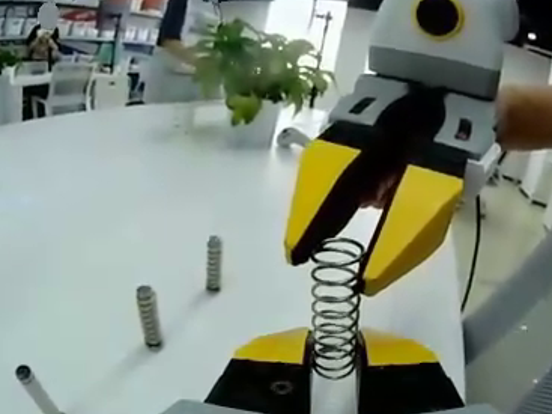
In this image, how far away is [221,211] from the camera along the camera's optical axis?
46.3 centimetres

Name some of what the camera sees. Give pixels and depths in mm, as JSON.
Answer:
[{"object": "potted plant", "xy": [259, 73], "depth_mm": 753}]

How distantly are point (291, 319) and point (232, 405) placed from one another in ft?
0.719

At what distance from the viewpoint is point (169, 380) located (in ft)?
0.652

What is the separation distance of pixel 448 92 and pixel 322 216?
103 millimetres

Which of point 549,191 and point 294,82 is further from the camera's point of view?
point 549,191

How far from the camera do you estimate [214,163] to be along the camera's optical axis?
0.659 meters

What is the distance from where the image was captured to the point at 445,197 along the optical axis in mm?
111

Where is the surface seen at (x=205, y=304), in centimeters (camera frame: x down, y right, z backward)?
(9.0, -6.8, -28.1)

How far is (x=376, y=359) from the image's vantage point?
0.081 meters

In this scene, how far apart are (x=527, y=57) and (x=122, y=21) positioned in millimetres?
6228

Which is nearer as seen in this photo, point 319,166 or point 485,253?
point 319,166

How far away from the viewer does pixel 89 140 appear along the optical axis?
27.38 inches

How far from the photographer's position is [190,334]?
9.62 inches

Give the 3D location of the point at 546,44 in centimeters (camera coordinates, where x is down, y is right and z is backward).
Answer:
(-276.0, 445.8, -338.4)

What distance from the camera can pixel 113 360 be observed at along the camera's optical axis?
20.2 cm

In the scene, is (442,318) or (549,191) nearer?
(442,318)

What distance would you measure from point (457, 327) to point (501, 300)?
55 millimetres
